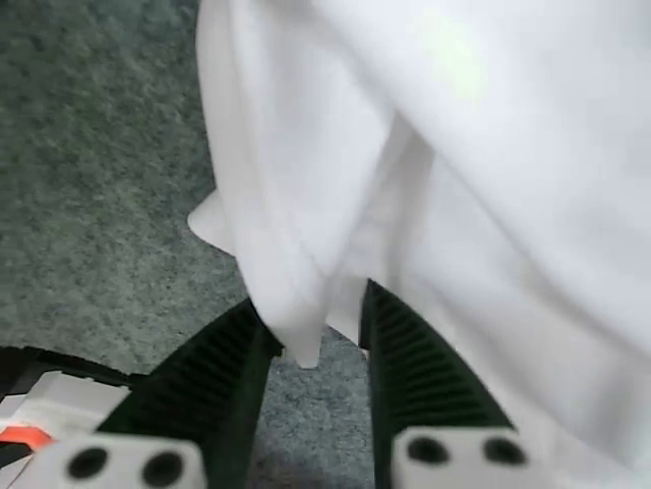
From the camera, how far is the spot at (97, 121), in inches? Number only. 5.0
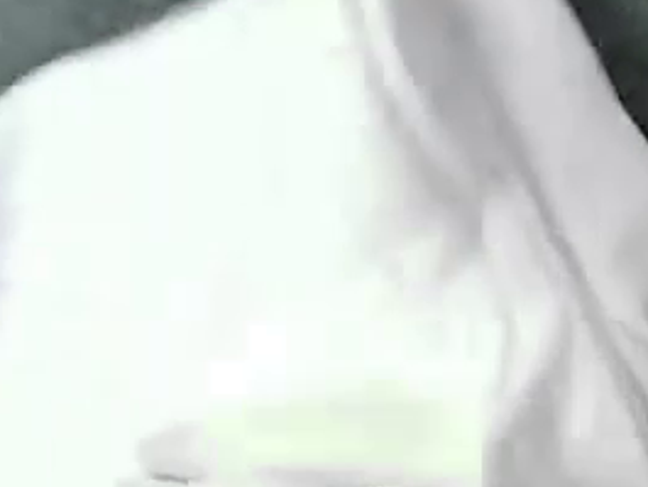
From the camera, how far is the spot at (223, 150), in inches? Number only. 7.0
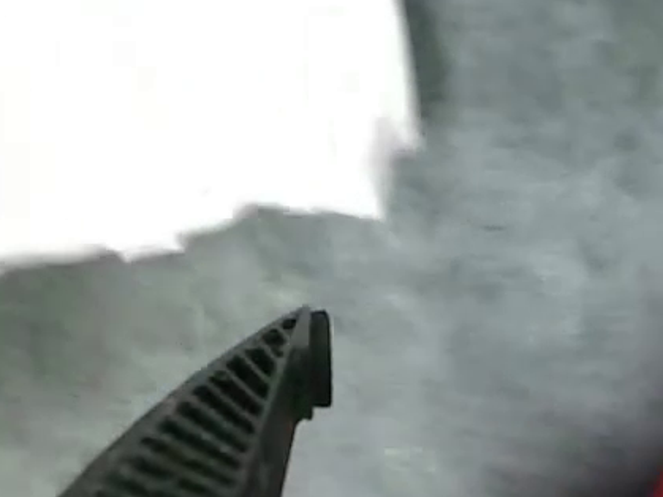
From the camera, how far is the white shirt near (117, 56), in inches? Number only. 6.5
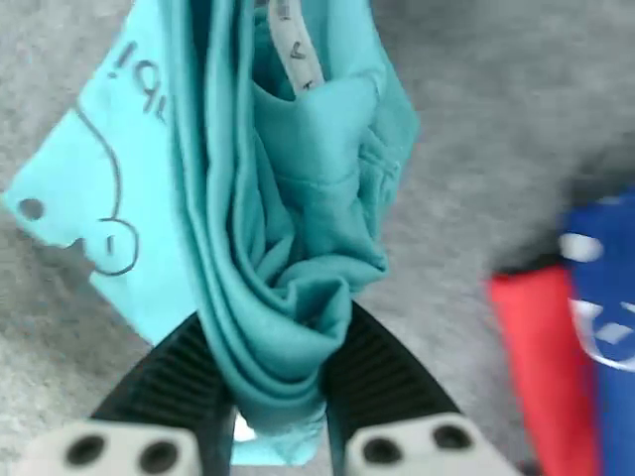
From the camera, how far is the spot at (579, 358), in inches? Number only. 7.5
